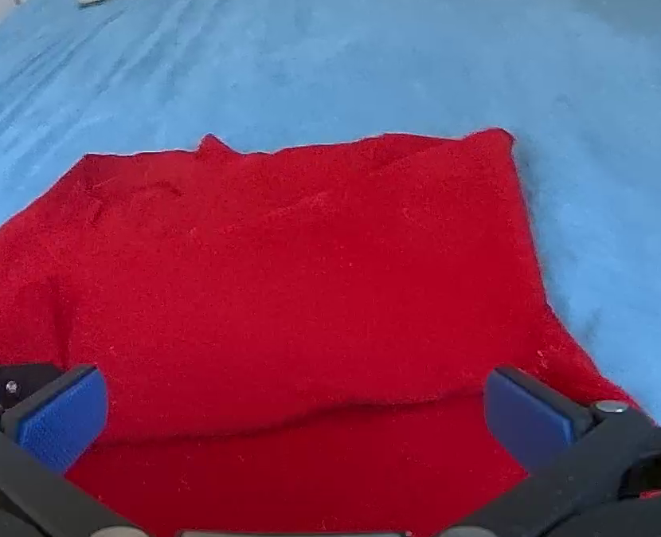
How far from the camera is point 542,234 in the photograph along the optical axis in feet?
0.919

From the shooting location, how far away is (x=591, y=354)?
0.709ft

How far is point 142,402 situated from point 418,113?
0.960ft

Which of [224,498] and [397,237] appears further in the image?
[397,237]

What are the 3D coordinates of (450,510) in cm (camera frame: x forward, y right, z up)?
(17.6, 3.9, -7.7)

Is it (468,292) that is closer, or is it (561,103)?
(468,292)

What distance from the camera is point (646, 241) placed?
10.10 inches

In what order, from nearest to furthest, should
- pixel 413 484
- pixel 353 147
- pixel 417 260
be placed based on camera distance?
pixel 413 484 < pixel 417 260 < pixel 353 147

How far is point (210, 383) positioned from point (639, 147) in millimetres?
275

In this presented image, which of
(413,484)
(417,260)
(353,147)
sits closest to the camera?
(413,484)

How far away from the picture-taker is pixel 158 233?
33.7 cm

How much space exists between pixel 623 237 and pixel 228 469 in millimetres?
206

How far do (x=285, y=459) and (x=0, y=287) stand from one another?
23.8cm

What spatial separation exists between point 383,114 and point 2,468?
1.307 feet

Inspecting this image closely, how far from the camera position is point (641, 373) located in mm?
202

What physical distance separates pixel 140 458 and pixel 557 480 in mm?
185

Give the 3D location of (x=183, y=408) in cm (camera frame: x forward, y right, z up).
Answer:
(22.2, -5.7, -5.5)

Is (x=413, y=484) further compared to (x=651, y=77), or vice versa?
(x=651, y=77)

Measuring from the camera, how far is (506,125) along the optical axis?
0.375m

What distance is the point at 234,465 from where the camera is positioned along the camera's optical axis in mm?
207

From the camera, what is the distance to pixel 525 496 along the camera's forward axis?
2.73 inches

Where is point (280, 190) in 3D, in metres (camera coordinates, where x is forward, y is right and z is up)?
(0.341, -0.029, 0.045)

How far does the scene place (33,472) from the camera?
0.070 metres
